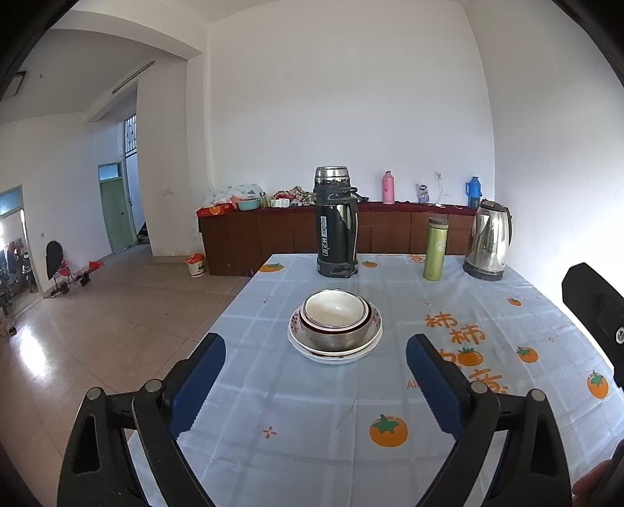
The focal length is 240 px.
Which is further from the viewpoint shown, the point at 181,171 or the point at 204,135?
the point at 181,171

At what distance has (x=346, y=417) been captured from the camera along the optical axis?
296 millimetres

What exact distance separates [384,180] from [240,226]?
5.464 ft

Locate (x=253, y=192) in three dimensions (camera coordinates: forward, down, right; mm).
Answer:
(2712, -908, -731)

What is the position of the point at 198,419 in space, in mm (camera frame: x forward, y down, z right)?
(287, 235, -181)

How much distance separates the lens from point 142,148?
2841 mm

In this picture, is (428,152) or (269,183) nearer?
(428,152)

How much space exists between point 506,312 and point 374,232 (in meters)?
1.955

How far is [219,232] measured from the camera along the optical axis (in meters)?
2.675

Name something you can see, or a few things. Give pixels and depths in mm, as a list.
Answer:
- black thermos (336, 224): 681 mm
- steel bowl (335, 338): 363 mm
- tiled floor (117, 312): 2062 mm
- steel kettle (488, 242): 627 mm
- brown sideboard (273, 234): 2573 mm
- white bowl (335, 308): 432 mm

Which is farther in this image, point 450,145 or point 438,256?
point 450,145

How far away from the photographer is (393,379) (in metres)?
0.355

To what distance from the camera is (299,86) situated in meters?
2.257

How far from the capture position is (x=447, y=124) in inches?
82.42

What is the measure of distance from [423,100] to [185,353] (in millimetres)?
3460

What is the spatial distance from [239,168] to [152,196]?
1729 mm

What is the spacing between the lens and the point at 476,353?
36.9cm

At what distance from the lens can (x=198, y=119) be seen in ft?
8.265
